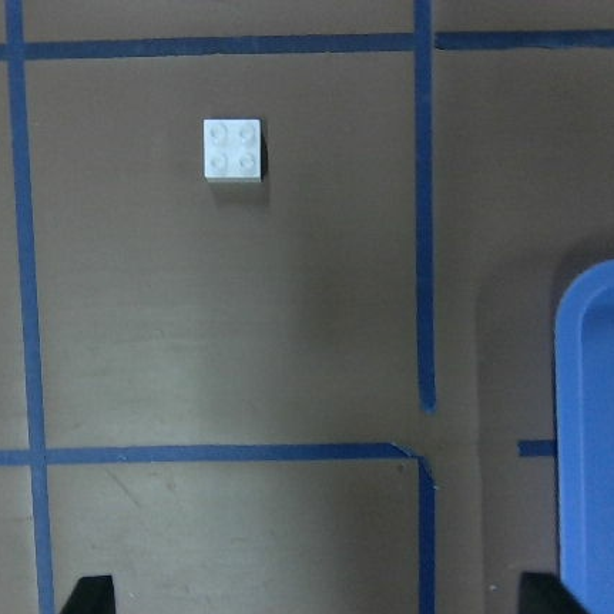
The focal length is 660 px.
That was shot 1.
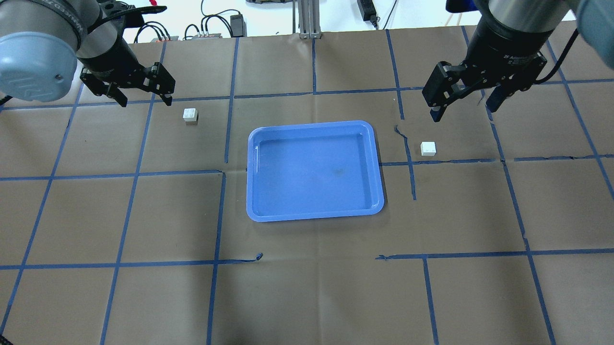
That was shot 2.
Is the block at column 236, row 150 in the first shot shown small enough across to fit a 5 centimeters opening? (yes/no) yes
